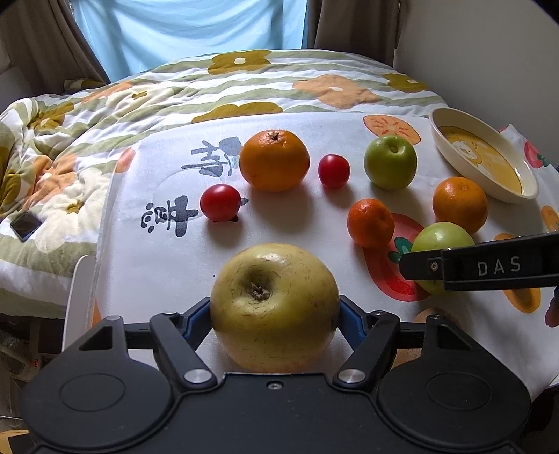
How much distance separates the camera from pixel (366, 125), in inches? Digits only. 12.2
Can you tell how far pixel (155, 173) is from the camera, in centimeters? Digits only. 25.1
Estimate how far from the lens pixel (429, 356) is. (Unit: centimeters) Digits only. 6.4
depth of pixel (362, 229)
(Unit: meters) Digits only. 0.183
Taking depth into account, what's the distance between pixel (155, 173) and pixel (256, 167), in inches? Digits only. 4.8
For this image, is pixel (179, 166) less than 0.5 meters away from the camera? yes
